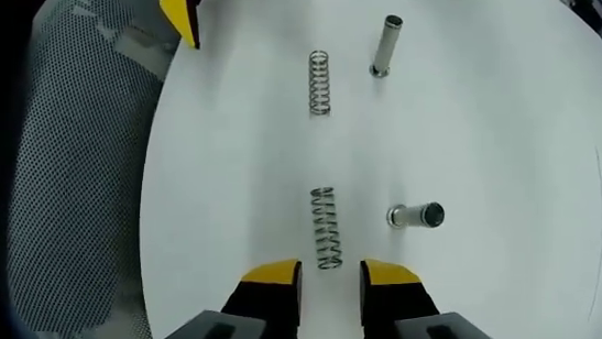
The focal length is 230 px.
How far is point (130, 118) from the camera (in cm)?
17.5
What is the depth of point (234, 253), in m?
0.144
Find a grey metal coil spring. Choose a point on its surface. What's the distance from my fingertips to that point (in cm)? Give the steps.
Where the fingertips would meet: pixel (329, 268), depth ≈ 12.5 cm
Grey metal coil spring: pixel (327, 236), depth ≈ 14.5 cm
Ahead = object depth - fingertip depth = 14.5 - 12.5 = 2.0 cm
Right of the fingertips ≈ -0.1 cm
Down from the fingertips ≈ -1.4 cm
Distance = √(ahead² + right² + down²) = √(2.0² + (-0.1)² + (-1.4)²) = 2.4 cm
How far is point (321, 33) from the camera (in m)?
0.189
